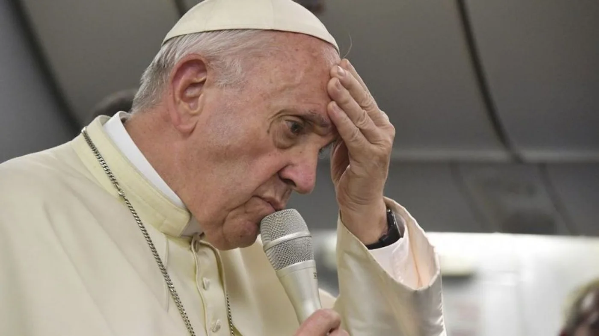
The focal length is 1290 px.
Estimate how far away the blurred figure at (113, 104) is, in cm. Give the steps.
Endpoints: (89, 120), (136, 88)
Real span ≈ 23.7 cm
Span in the image = √((136 - 89)² + (120 - 88)²) = 57 px
Depth = focal length × real span / span in the image = 1290 × 23.7 / 57 = 536.4 cm
